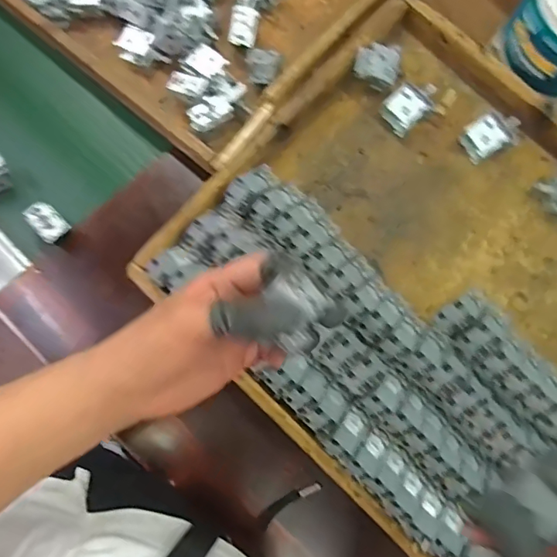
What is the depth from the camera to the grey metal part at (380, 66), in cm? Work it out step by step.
Edge pixels: (377, 42), (377, 90)
Actual span across the view: about 4.8 cm
Span in the image = 90 - 42 = 48 px
Focal length: about 480 px
Distance = focal length * actual span / span in the image = 480 * 4.8 / 48 = 48.0 cm
